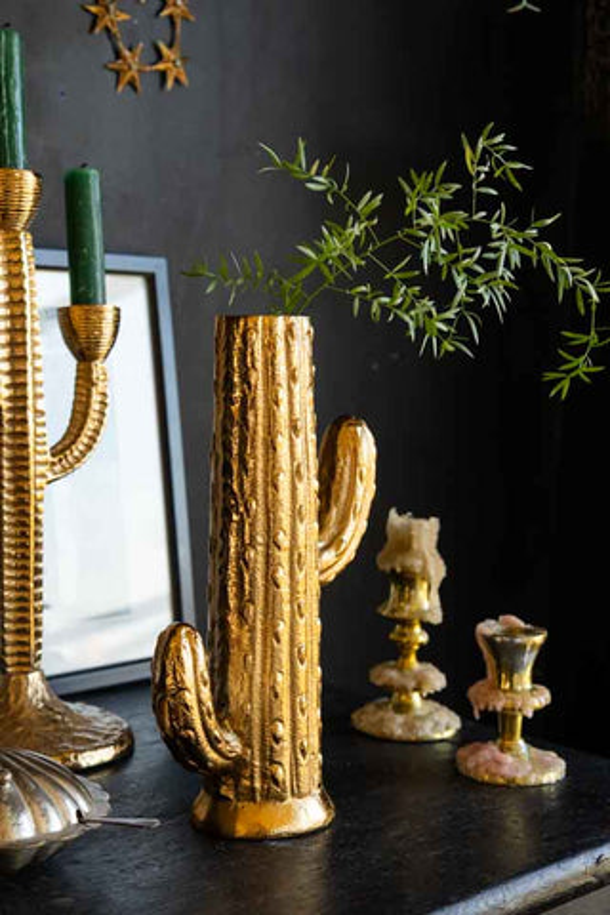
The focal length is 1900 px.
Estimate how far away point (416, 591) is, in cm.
129.8
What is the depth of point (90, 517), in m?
1.439
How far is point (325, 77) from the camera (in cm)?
161.9
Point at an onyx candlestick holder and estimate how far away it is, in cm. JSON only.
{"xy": [408, 637], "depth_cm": 130.4}
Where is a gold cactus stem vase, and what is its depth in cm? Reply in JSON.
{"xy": [264, 588], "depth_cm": 108.3}
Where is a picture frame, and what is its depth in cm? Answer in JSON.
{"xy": [115, 488], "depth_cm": 145.1}
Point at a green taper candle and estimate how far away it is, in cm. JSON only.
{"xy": [84, 237], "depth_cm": 121.8}
